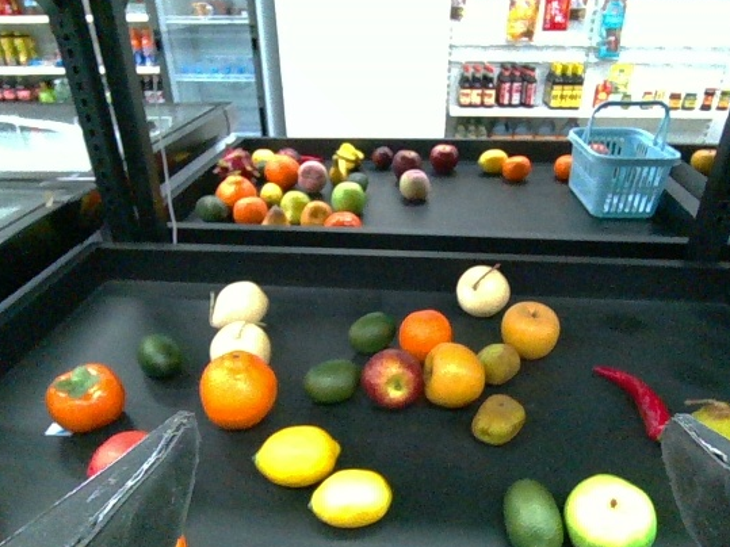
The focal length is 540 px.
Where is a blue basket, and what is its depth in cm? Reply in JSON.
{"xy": [623, 164], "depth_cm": 143.6}
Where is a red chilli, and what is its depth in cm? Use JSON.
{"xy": [631, 393], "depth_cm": 75.6}
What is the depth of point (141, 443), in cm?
8.5
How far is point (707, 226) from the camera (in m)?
1.01
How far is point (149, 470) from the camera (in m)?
0.08
